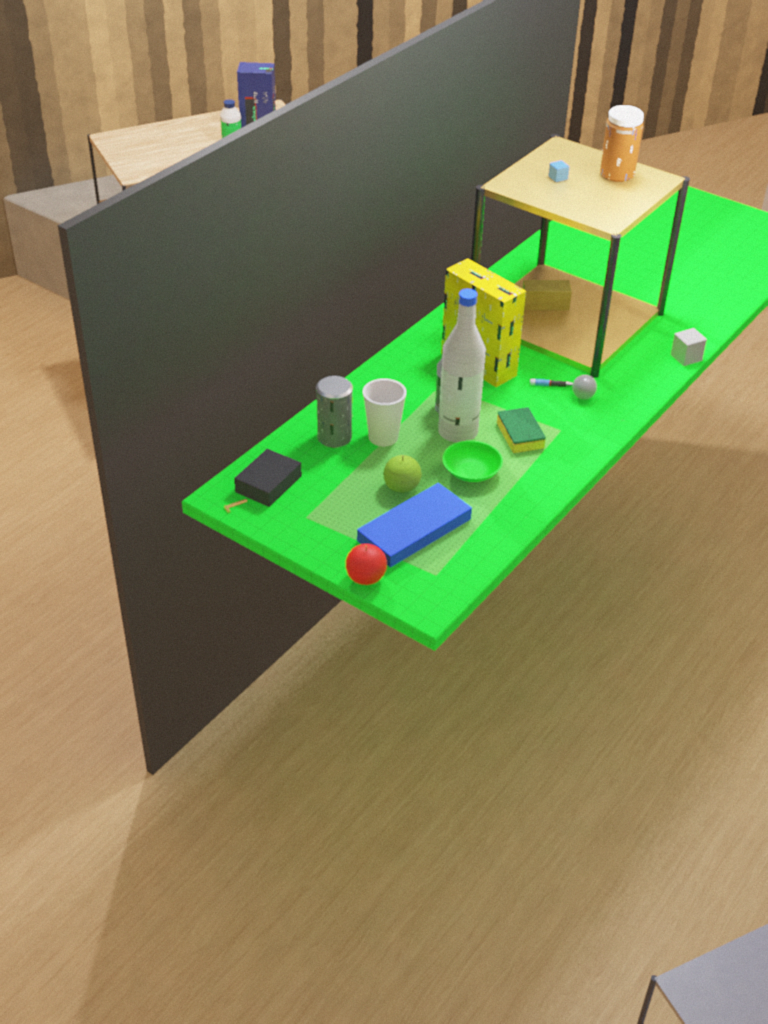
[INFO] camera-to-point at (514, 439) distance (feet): 8
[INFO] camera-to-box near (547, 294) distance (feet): 9
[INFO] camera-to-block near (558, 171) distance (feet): 8
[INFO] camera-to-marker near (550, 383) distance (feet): 8
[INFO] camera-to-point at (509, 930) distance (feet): 9
